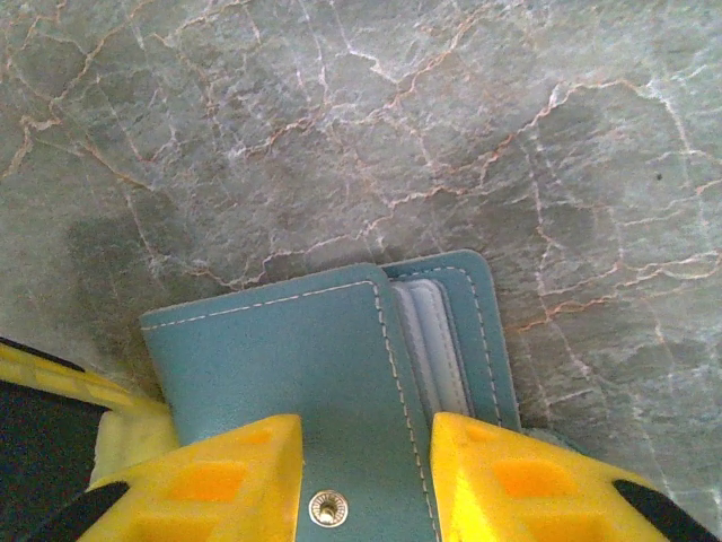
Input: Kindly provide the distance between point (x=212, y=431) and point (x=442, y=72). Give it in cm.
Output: about 9.6 cm
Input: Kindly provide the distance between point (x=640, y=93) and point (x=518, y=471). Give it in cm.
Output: about 6.8 cm
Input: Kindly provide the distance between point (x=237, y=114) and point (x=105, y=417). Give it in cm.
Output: about 7.2 cm
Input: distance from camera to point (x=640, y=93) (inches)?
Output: about 3.0 in
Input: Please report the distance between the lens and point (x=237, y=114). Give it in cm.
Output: about 10.2 cm
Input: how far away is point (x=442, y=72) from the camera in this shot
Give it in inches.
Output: about 3.4 in
